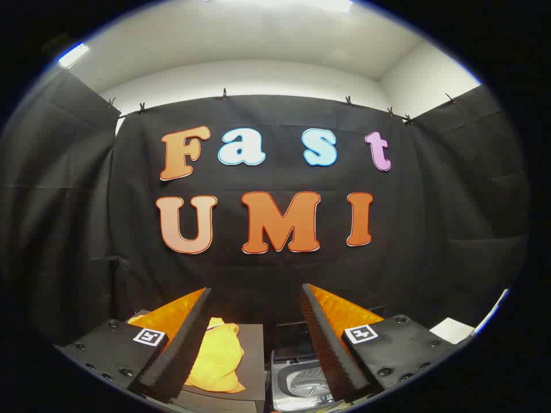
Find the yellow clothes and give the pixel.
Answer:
(218, 358)

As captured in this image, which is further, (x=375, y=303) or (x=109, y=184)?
(x=375, y=303)

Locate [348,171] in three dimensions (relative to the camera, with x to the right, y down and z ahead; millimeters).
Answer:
(407, -224, 957)

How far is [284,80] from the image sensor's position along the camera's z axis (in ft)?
3.355

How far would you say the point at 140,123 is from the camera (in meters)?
0.825

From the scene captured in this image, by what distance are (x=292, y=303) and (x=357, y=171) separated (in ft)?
2.934

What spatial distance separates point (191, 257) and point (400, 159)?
148.1 cm

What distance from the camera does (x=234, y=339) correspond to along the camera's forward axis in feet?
1.195

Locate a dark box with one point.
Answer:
(247, 367)

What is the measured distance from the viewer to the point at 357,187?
3.131 feet

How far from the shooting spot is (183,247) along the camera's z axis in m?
0.811

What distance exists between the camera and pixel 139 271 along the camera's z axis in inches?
29.87

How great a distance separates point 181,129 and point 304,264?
1077 millimetres

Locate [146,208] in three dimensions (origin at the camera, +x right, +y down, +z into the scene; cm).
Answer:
(-67.8, 0.9, 80.1)

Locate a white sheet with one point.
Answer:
(451, 330)

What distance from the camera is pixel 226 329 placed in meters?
0.394

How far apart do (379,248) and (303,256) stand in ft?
1.568

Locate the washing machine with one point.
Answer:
(300, 385)

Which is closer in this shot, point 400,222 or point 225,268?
point 225,268

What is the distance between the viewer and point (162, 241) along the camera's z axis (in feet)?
2.637

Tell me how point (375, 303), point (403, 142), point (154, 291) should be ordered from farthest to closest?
point (403, 142) > point (375, 303) > point (154, 291)
